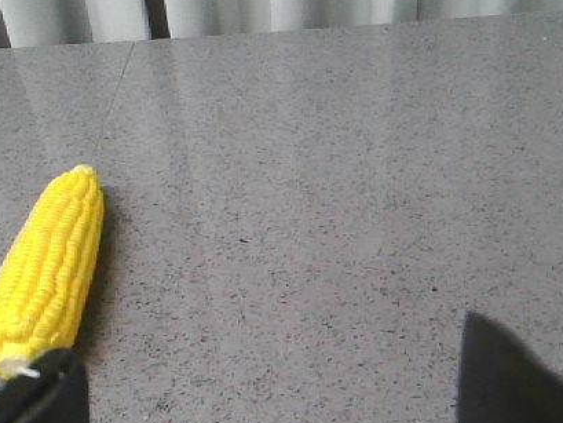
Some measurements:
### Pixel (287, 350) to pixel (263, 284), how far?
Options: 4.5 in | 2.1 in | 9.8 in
2.1 in

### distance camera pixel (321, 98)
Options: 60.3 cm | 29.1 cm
60.3 cm

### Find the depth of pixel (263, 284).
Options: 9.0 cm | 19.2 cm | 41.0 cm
41.0 cm

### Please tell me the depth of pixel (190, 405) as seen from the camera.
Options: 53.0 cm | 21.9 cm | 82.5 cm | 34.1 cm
34.1 cm

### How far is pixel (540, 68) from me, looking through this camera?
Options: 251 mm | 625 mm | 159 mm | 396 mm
625 mm

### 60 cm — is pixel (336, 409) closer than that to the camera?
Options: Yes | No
Yes

